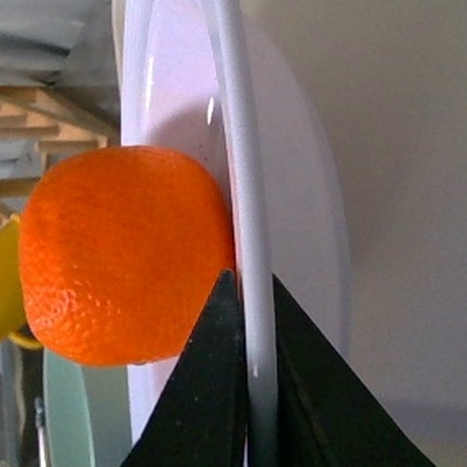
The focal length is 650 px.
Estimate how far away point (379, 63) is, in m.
0.176
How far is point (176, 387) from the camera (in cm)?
7.2
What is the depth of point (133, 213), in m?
0.159
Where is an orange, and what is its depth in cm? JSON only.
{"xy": [125, 253], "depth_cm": 15.5}
